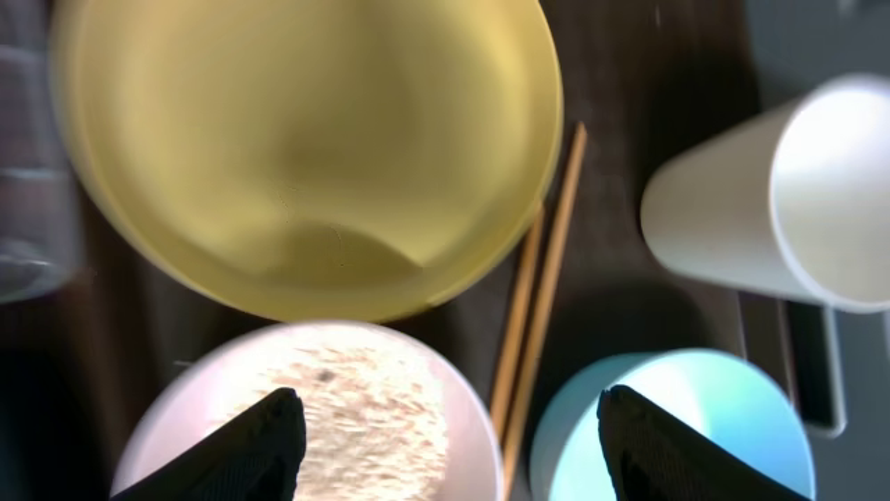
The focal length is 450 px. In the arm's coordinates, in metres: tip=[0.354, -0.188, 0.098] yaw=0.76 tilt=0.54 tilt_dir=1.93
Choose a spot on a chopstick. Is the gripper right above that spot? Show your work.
Chopstick: pixel (515, 432)
Where the gripper would land: (401, 351)
Error right in the image ≈ 0.056 m
Error up in the image ≈ -0.043 m
Image right, in the arm's axes = (cos(yaw), sin(yaw)) = (cos(0.76), sin(0.76)) = (0.725, 0.689)
Image up, in the arm's axes = (-sin(yaw), cos(yaw)) = (-0.689, 0.725)
Move = error right · image right + error up · image up = 0.056 · (0.725, 0.689) + (-0.043) · (-0.689, 0.725) = (0.070, 0.007) m
Target = tip + move = (0.354, -0.188) + (0.070, 0.007) = (0.424, -0.181) m
Length of the move = √(0.070² + 0.007²) = 0.070 m
Lined up (within 0.02 m)? 0.070 ≥ 0.02, so no
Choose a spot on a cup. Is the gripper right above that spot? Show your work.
Cup: pixel (765, 213)
Where the gripper would land: (401, 351)
Error right in the image ≈ 0.103 m
Error up in the image ≈ 0.047 m
Image right, in the arm's axes = (cos(yaw), sin(yaw)) = (cos(0.76), sin(0.76)) = (0.725, 0.689)
Image up, in the arm's axes = (-sin(yaw), cos(yaw)) = (-0.689, 0.725)
Move = error right · image right + error up · image up = 0.103 · (0.725, 0.689) + 0.047 · (-0.689, 0.725) = (0.042, 0.105) m
Target = tip + move = (0.354, -0.188) + (0.042, 0.105) = (0.396, -0.083) m
Length of the move = √(0.042² + 0.105²) = 0.113 m
Lined up (within 0.02 m)? 0.113 ≥ 0.02, so no
